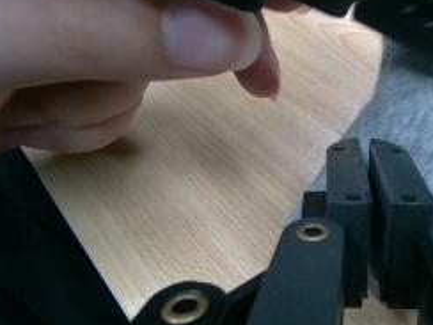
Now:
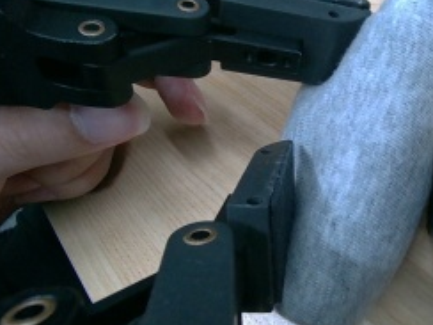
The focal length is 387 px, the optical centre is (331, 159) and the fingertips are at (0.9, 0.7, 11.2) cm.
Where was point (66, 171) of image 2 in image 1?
[84, 112]
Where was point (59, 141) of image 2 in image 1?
[133, 48]
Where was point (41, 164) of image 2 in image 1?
[90, 76]
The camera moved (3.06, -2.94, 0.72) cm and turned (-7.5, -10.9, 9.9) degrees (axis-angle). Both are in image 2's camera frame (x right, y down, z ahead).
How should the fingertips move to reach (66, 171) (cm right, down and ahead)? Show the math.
In image 1: (84, 112)
Lens distortion: small
With the camera's turn undone = (84, 112) rotated by (7.5, 10.9, -9.9) degrees = (166, 101)
Shift in x = 166 - 66 = 100 px
Pixels from centre = 166 - 331 = -165 px
Depth = (focal length * move right - pixels from centre * move ahead) / shift = (387 * 3.06 - (-165) * 0.72) / 100 = (1184.22 - (-118.8)) / 100 = 1303.02 / 100 = 13.0 cm
Right of the camera = (x - centre x) * depth / focal length = (66 - 331) * 13.0 / 387 = -8.9 cm
Down from the camera = (y - centre y) * depth / focal length = (171 - 159) * 13.0 / 387 = 0.4 cm
From the fingertips = (right, down, depth) - fingertips = (-8.9, 0.4, 13.0) - (0.9, 0.7, 11.2) = (-9.8, -0.3, 1.8) cm
If I closed now, would that point be between the fingertips? no
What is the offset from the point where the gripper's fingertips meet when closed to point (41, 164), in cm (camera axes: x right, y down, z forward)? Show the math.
In image 1: (90, 76)
Lens distortion: small
With the camera's turn undone = (90, 76) rotated by (7.5, 10.9, -9.9) degrees = (163, 67)
Shift in x = 163 - 41 = 122 px
Pixels from centre = 163 - 331 = -168 px
Depth = (focal length * move right - pixels from centre * move ahead) / shift = (387 * 3.06 - (-168) * 0.72) / 122 = (1184.22 - (-120.96)) / 122 = 1305.18 / 122 = 10.7 cm
Right of the camera = (x - centre x) * depth / focal length = (41 - 331) * 10.7 / 387 = -8.0 cm
Down from the camera = (y - centre y) * depth / focal length = (164 - 159) * 10.7 / 387 = 0.1 cm
From the fingertips = (right, down, depth) - fingertips = (-8.0, 0.1, 10.7) - (0.9, 0.7, 11.2) = (-8.9, -0.6, -0.5) cm
If I closed now, would that point be between the fingertips? no
